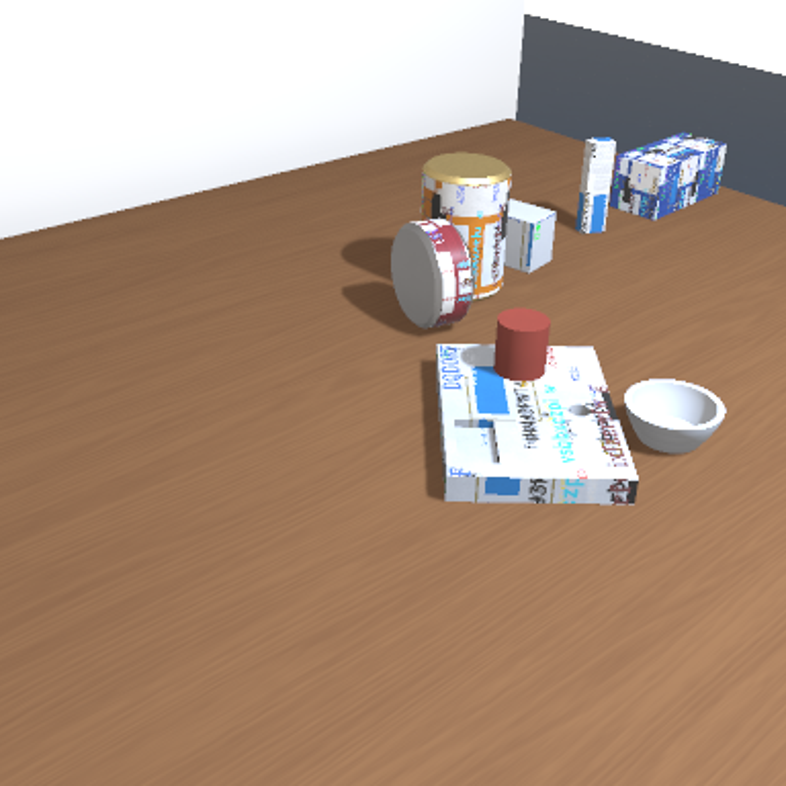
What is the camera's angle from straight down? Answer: Approximately 60°
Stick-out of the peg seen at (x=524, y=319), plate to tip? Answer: Approximately 4.0 cm
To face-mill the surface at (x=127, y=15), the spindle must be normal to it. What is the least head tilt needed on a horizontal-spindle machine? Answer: Approximately 0°
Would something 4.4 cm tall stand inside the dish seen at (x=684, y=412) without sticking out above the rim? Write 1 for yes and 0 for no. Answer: 0
